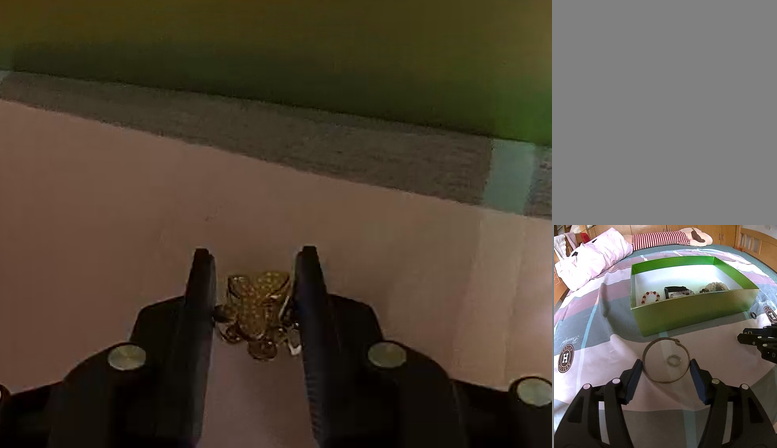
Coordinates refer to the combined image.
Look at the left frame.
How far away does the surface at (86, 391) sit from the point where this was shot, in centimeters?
Approx. 7.2 centimeters
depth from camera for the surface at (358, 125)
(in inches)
Approx. 6.0 inches
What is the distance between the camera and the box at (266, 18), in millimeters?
Approx. 117 millimeters
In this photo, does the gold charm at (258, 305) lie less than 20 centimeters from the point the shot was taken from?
Yes
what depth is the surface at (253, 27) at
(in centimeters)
Approx. 12.2 centimeters
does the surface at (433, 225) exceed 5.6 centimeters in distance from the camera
Yes
